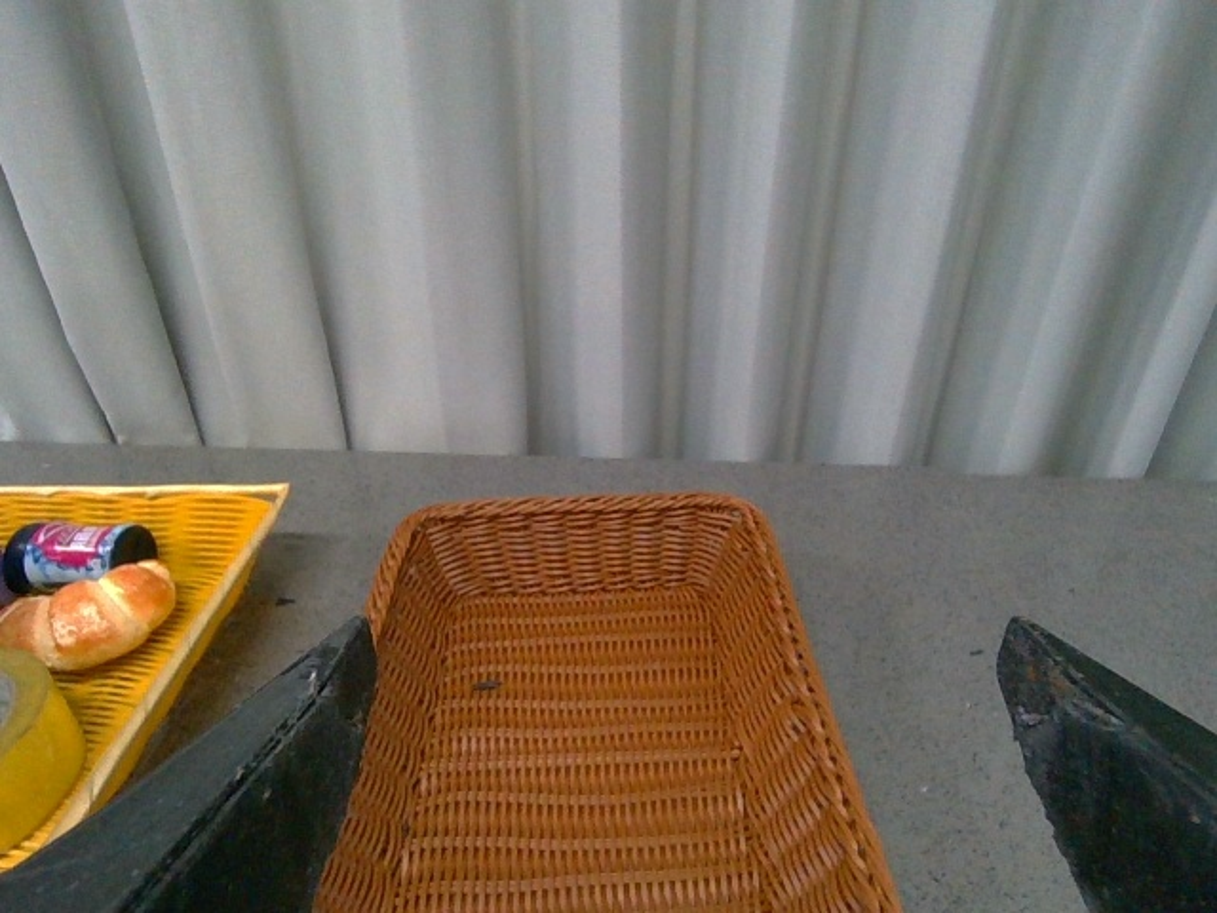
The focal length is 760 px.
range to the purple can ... 19.9 inches.
